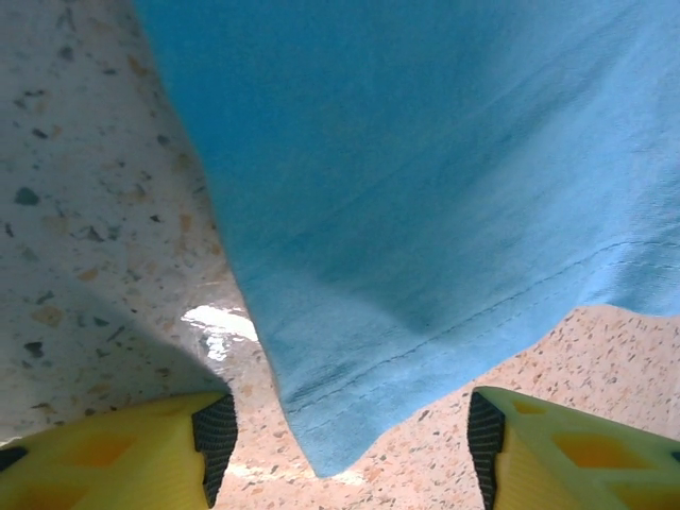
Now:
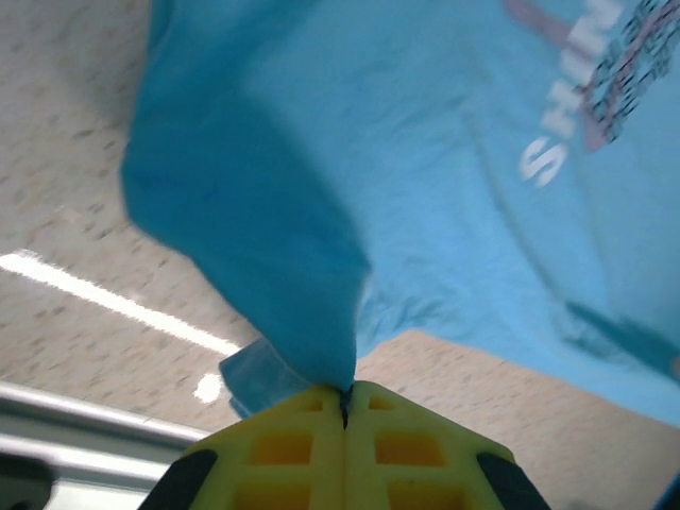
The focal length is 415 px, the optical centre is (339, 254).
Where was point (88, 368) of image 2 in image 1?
out of view
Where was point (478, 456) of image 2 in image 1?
on the gripper
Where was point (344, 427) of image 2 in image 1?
on the gripper
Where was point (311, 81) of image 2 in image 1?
out of view
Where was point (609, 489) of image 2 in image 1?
out of view
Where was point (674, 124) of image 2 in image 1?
out of view
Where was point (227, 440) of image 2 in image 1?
on the gripper
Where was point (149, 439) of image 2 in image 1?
out of view
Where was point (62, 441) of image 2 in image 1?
out of view
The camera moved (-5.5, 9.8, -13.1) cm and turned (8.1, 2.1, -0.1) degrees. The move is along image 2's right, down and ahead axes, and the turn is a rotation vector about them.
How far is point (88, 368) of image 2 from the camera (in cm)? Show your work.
In image 1: out of view, so can't triangulate
Depth by eye ≈ 18.1 cm
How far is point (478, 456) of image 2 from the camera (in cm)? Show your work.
In image 1: it moves with the camera, so can't triangulate
Depth by eye ≈ 6.1 cm
